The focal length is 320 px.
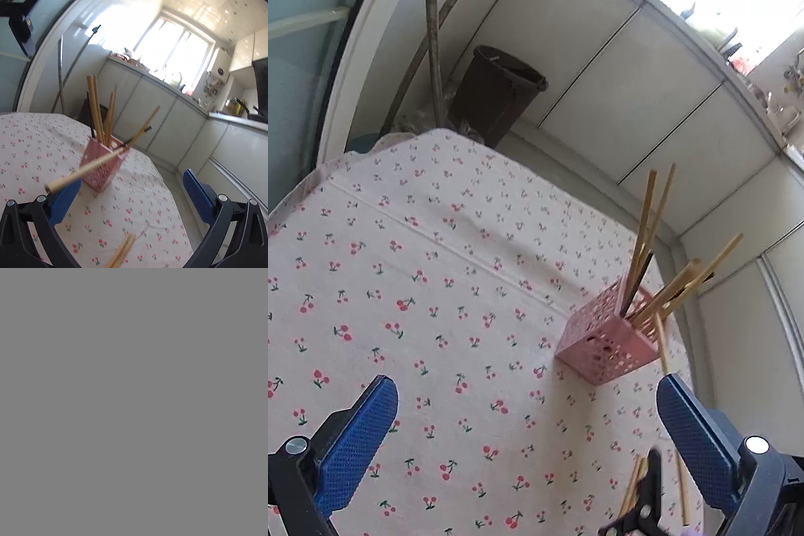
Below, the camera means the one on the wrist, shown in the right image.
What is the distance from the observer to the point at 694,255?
126.9 cm

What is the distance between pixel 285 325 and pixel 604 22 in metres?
1.17

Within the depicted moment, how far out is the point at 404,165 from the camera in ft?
1.27

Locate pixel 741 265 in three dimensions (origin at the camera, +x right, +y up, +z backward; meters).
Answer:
(0.751, 0.021, -1.008)

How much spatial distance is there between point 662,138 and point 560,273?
0.97 m

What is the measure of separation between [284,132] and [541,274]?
350 millimetres

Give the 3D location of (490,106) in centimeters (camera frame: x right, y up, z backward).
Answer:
(-13.1, 47.7, -85.1)

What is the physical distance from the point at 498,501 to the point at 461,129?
35.83 inches

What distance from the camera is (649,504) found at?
0.17 m

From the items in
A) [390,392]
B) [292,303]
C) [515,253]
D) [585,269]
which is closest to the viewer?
[390,392]

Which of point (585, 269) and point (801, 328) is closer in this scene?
point (585, 269)

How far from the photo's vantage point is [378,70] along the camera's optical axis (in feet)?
1.67

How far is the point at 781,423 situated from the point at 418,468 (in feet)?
2.89

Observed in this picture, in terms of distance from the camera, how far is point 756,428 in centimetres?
65.2

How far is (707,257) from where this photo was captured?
1.18 meters

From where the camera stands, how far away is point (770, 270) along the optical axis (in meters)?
0.87

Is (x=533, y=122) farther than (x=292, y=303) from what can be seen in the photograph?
Yes

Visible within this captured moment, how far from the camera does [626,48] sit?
88.8 cm

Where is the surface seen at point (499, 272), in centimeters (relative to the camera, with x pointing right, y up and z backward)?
(-4.3, -0.4, -37.2)

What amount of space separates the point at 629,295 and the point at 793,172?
1.16 meters

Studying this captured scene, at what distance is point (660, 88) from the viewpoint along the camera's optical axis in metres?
0.97

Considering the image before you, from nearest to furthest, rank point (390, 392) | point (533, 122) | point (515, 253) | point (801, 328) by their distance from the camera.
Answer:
point (390, 392) → point (515, 253) → point (801, 328) → point (533, 122)
